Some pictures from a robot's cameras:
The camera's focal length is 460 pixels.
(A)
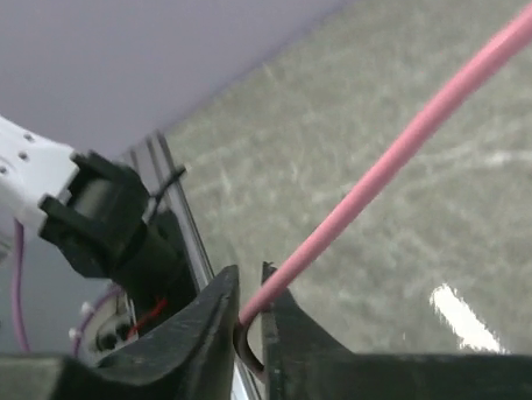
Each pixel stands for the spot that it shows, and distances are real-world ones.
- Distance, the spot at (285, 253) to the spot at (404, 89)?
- I'd say 22.4cm.
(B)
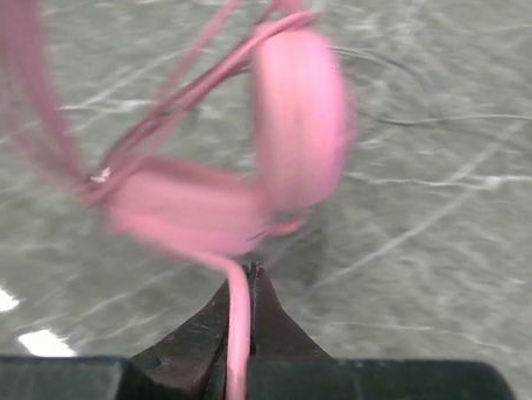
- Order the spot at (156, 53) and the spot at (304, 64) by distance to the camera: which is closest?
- It's the spot at (304, 64).
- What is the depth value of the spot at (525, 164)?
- 48.1cm or so.
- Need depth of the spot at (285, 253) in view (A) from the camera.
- Approximately 42.3cm.
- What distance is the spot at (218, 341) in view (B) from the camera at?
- I'd estimate 8.6cm.
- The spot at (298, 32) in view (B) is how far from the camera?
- I'd say 24.3cm.
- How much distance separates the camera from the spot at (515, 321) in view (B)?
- Maybe 42.4cm.
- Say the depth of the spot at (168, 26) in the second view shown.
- Somewhere near 51.3cm.
